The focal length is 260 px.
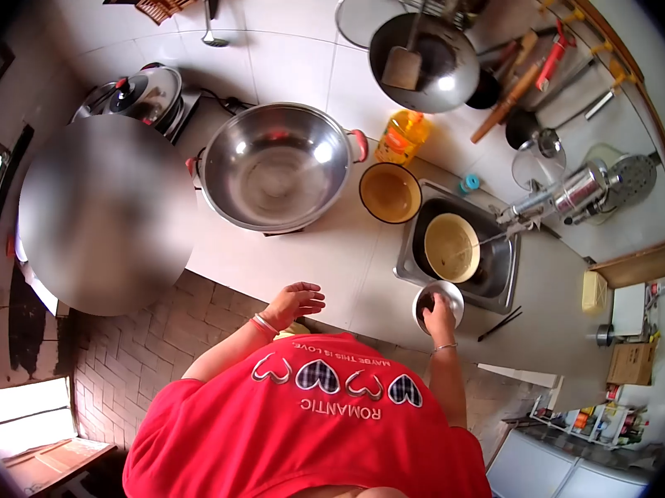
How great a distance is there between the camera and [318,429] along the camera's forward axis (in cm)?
19.8

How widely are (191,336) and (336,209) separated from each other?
1.168m

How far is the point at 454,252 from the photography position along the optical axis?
32.07 inches

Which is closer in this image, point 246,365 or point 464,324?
point 246,365

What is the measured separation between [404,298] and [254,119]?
0.614 m

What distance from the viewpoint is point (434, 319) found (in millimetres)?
565

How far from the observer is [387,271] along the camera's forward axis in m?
0.706

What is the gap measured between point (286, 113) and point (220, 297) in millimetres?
1109

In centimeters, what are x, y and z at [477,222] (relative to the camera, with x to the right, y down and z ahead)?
(49.9, -9.1, 77.4)

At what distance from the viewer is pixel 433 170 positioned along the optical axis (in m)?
0.793

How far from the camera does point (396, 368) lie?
295 millimetres

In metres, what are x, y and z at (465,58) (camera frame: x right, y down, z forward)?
(0.234, -0.337, 0.309)

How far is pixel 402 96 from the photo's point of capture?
0.413m

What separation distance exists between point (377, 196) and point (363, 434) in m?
0.630

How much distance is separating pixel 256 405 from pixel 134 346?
5.335ft

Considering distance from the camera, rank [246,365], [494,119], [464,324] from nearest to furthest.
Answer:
[246,365] → [494,119] → [464,324]

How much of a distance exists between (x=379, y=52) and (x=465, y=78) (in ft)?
0.531

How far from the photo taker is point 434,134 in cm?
67.4

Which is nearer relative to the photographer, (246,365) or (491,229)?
(246,365)

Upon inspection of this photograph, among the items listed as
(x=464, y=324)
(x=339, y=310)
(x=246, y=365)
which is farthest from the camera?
(x=464, y=324)

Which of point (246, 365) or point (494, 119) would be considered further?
point (494, 119)

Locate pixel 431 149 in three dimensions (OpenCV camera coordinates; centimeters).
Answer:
(31.8, -31.9, 73.4)

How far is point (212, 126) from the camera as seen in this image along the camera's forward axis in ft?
2.638
